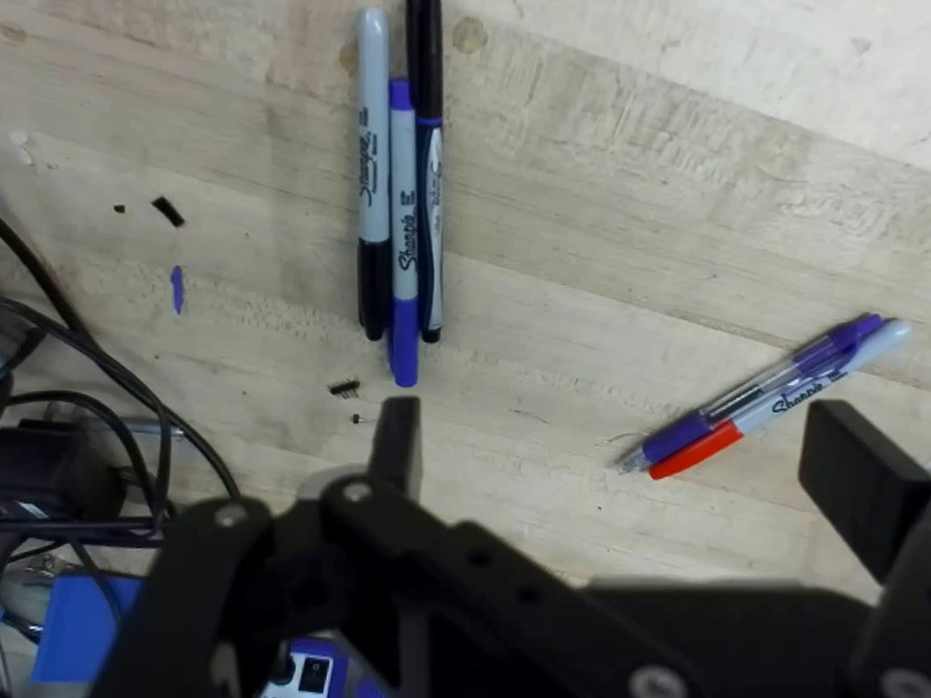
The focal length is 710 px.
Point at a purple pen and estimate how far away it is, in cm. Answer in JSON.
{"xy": [724, 402], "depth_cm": 34.2}
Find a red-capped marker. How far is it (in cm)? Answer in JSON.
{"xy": [772, 402], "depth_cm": 33.2}
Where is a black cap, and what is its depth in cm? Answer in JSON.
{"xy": [374, 287], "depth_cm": 29.9}
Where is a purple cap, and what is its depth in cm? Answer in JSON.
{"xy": [405, 341], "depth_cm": 31.5}
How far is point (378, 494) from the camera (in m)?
0.11
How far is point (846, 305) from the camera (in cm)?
31.4
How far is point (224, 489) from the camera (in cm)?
38.6
